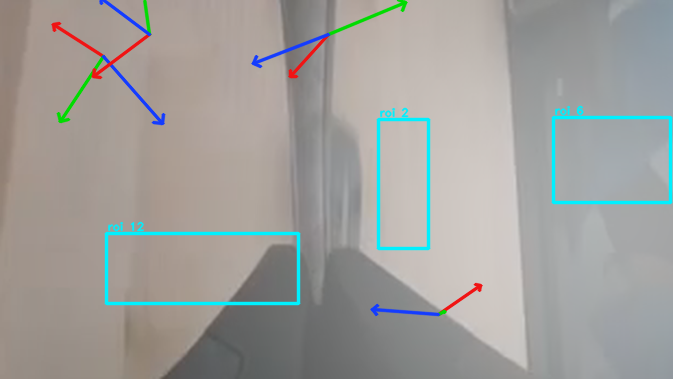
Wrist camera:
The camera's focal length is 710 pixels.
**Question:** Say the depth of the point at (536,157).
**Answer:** 0.302 m.

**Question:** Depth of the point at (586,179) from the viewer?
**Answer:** 0.294 m.

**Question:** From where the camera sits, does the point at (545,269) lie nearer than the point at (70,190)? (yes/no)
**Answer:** No.

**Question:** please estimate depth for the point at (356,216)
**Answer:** 0.276 m.

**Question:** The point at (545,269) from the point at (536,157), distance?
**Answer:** 0.046 m.

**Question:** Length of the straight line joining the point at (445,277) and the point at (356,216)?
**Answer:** 0.042 m.

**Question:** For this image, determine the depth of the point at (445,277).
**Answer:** 0.281 m.

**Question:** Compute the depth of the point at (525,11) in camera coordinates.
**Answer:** 0.291 m.

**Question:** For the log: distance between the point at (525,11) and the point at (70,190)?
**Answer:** 0.192 m.

